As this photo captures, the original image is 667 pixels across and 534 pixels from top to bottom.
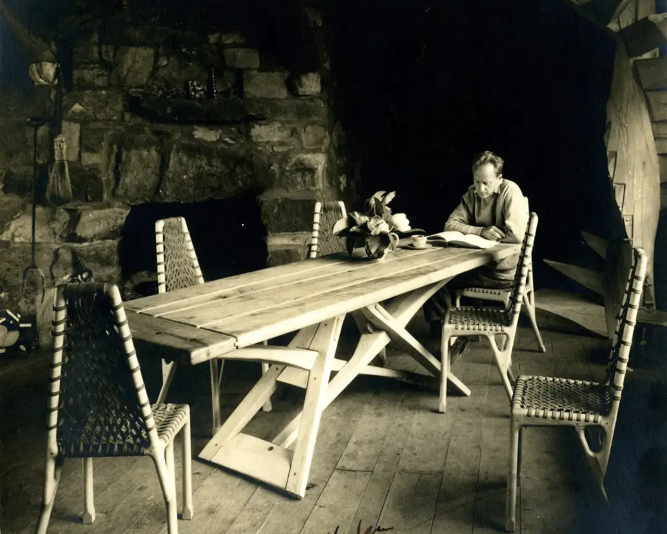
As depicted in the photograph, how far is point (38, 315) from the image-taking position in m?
4.21

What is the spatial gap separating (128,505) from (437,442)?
4.22ft

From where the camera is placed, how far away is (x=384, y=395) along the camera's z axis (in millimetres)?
3461

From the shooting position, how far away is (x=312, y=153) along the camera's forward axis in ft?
14.5

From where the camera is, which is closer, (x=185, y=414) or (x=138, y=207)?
(x=185, y=414)

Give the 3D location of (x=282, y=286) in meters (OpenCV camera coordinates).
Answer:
(-0.21, 0.08, 2.80)

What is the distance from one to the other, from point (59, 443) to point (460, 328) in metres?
1.85

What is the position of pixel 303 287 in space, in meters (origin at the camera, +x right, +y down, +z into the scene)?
(-0.12, 0.08, 2.78)

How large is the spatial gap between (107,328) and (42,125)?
2708mm

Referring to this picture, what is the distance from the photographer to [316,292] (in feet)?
8.76

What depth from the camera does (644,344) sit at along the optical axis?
3.90 meters

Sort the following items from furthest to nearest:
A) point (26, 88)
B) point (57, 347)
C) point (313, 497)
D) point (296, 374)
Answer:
1. point (26, 88)
2. point (296, 374)
3. point (313, 497)
4. point (57, 347)

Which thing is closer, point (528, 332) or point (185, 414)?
point (185, 414)

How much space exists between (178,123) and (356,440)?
238 cm

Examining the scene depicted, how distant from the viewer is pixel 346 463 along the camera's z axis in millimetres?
2750

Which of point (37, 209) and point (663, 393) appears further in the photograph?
point (37, 209)

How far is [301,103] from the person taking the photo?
4367mm

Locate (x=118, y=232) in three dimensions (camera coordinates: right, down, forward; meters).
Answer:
(-1.38, -0.22, 4.33)

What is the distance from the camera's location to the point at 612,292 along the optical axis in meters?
3.92

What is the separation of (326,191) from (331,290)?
1.96m

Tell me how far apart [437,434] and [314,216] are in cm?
145

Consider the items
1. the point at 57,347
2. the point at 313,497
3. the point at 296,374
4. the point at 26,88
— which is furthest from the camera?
the point at 26,88

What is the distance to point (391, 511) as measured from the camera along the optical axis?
2387 mm
